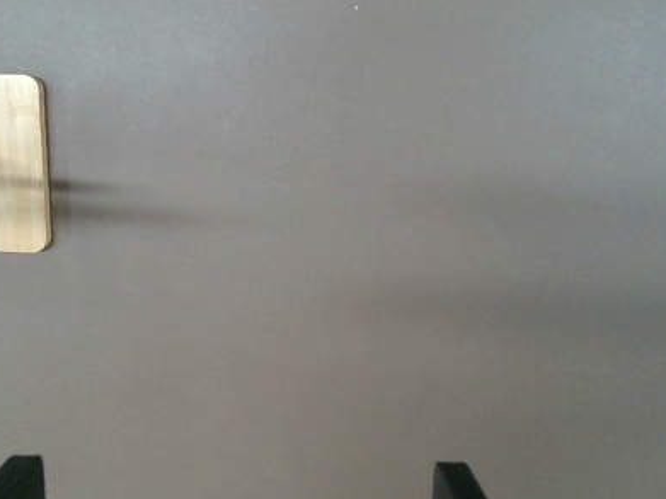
If I'm looking through this camera, how far away is pixel (324, 86)? 22.7 in
Measure how far pixel (232, 372) and pixel (324, 86) are from each other. 11.0 in
Find the depth of pixel (36, 440). 25.2 in
Not the pixel distance, the real one: how far is pixel (206, 118) from pixel (36, 440)? 14.4 in
What distance is there between pixel (614, 208) and pixel (201, 423)? 17.1 in
Say the depth of pixel (229, 336). 24.5 in
